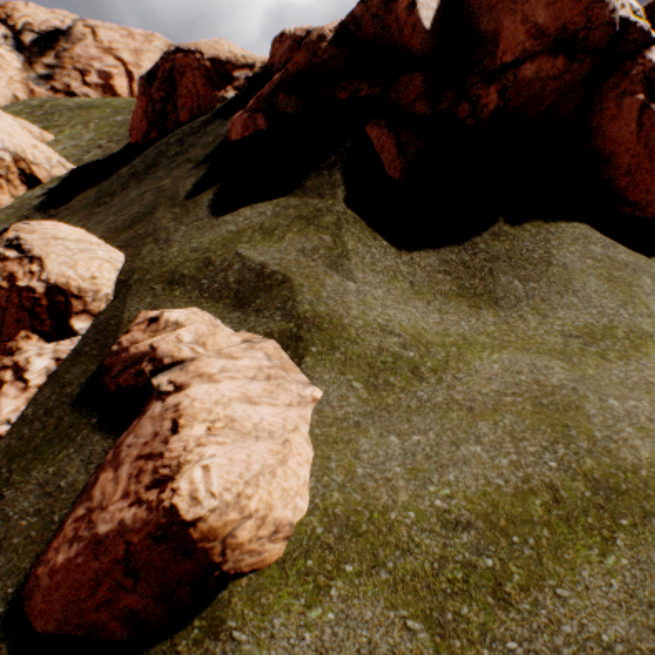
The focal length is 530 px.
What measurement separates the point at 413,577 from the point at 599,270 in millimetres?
7157

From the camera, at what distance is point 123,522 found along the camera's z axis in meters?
5.42

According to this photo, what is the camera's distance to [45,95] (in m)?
48.6

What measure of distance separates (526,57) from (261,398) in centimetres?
914

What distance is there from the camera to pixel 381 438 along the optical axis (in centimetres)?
646

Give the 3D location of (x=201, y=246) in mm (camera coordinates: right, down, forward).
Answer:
(-2298, -1513, 10576)

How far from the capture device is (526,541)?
5.28 metres

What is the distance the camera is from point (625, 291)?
9.26 m

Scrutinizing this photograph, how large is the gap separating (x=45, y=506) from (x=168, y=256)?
518 cm

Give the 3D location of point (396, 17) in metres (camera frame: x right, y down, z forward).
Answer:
(1.67, -7.20, 12.40)

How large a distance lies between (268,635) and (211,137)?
574 inches

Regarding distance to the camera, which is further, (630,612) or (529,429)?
(529,429)

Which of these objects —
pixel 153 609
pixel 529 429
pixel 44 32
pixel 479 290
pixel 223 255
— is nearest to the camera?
pixel 153 609

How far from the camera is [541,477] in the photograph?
19.1 feet

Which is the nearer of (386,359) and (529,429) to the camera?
(529,429)

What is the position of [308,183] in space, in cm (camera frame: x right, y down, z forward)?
(-33, -302, 1145)

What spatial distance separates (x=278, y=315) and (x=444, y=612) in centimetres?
492

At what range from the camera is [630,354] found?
7.86 metres

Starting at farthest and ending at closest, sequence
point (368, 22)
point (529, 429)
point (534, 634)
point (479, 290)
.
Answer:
point (368, 22)
point (479, 290)
point (529, 429)
point (534, 634)

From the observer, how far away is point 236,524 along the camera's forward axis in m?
5.09

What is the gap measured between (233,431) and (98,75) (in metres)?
54.6

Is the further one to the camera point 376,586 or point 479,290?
point 479,290

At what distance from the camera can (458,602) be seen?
4.93 m
